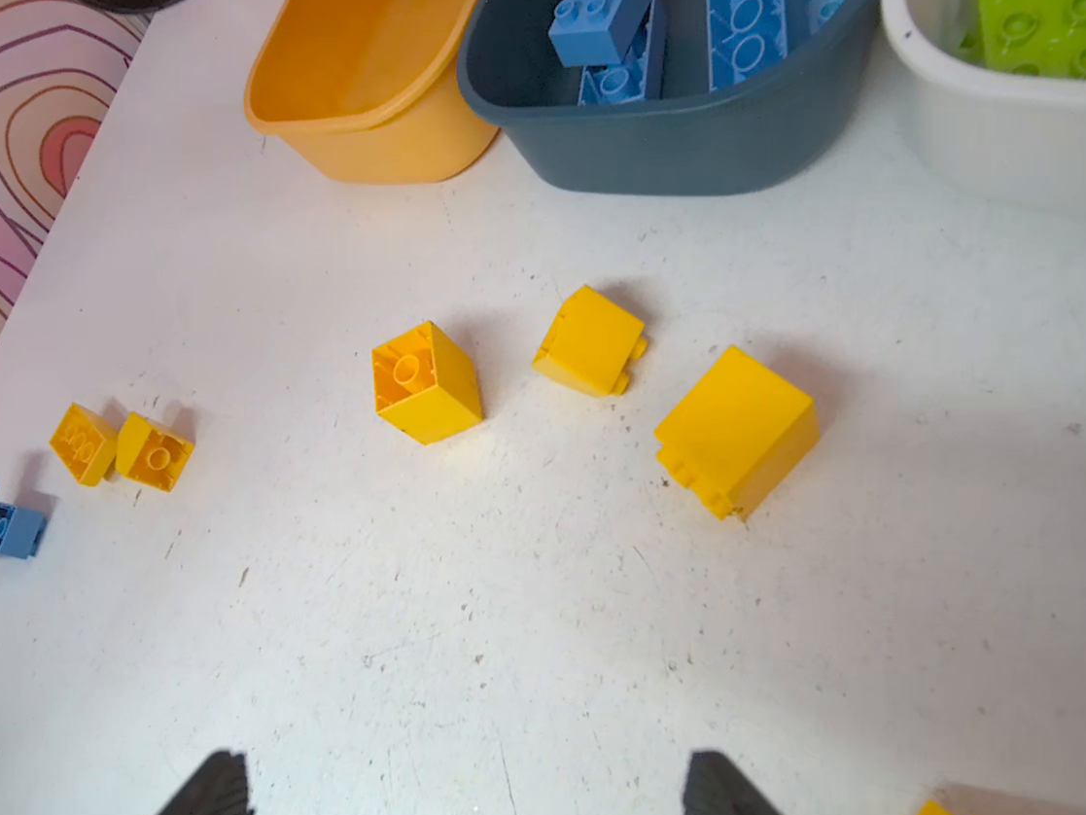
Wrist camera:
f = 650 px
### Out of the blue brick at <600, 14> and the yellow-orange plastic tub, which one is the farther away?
yellow-orange plastic tub

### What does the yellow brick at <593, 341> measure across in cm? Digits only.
3.4

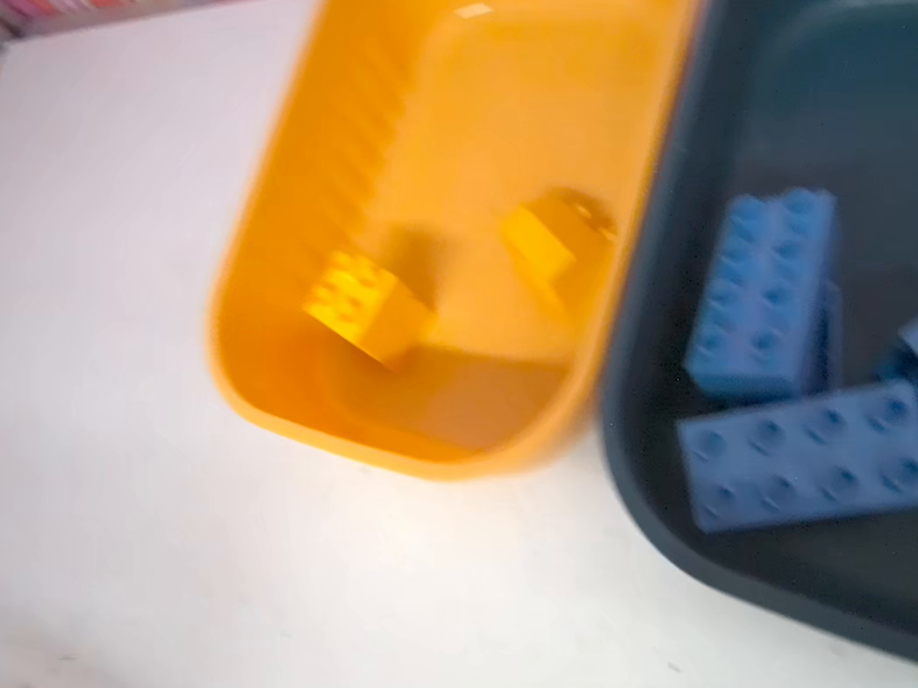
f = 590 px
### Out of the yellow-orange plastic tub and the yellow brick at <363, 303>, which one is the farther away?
yellow-orange plastic tub

